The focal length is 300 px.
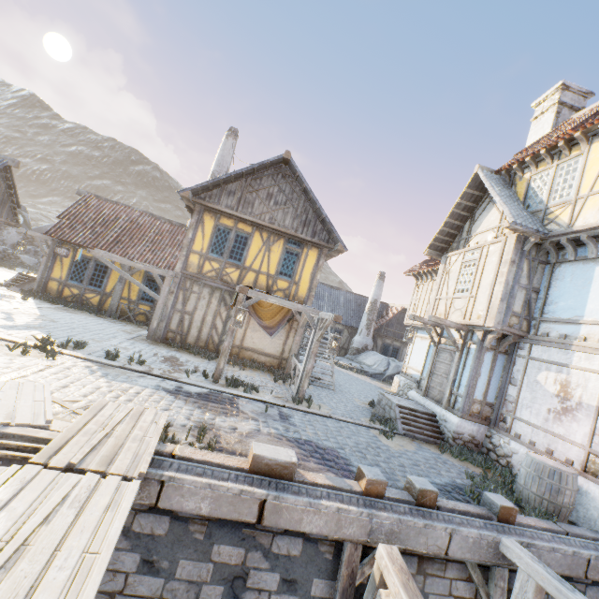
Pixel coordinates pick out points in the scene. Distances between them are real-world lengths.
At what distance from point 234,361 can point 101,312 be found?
294 inches

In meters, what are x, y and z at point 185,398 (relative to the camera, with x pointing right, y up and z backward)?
(-2.73, -2.37, -7.20)

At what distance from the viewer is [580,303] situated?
800cm

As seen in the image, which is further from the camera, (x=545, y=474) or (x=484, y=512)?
(x=545, y=474)

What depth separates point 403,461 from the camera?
23.8 ft

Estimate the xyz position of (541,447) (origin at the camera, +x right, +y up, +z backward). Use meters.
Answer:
(6.38, -3.91, -7.89)

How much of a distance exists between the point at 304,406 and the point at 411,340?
5.01 metres

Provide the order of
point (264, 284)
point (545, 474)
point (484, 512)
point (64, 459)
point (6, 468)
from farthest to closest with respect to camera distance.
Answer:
1. point (264, 284)
2. point (545, 474)
3. point (484, 512)
4. point (64, 459)
5. point (6, 468)

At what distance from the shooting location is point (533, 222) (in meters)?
8.98

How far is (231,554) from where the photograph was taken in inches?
171

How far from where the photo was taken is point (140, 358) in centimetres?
927

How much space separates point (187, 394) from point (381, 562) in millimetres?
5385

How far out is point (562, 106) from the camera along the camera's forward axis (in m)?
12.1

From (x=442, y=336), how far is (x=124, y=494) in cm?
1139

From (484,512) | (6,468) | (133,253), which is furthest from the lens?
(133,253)

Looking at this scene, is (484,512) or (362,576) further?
(484,512)

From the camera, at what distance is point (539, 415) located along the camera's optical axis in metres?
8.18

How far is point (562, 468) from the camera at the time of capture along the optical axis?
6566mm

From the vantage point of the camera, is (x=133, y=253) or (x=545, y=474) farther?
(x=133, y=253)

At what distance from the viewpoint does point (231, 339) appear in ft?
29.9

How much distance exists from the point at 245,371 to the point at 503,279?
9393mm

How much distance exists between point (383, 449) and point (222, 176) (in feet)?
35.7

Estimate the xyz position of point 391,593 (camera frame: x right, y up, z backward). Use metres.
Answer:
(1.08, -3.44, -3.50)
